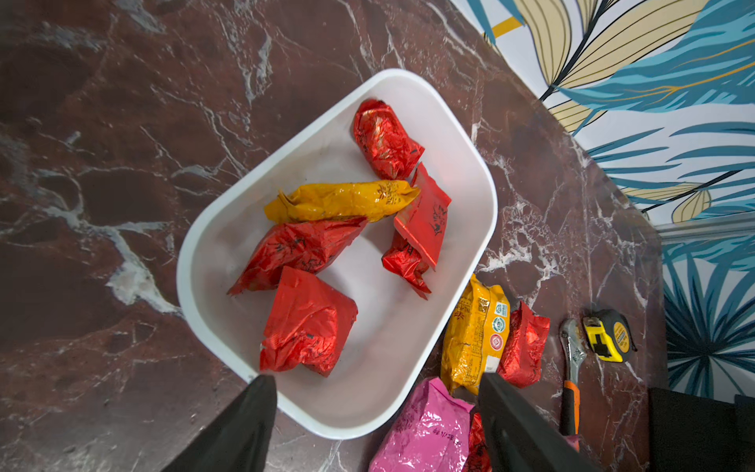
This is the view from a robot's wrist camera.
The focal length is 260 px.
Lining the jaws up with the orange-yellow foil sachet at column 373, row 200 requires a translation of 0.2 centimeters to the left and 2.3 centimeters up.
For a straight-on approach to the pink bag at column 426, row 443, shift the end effector 3.9 centimeters to the right and 14.7 centimeters down.
Aiming the tool tip at the red bag at column 308, row 244 without moving forward requires 4.6 centimeters to the left and 0.2 centimeters up.
In the pointing direction, the distance still to close between the jaws and the red bag at column 308, row 244 is 9.4 centimeters.
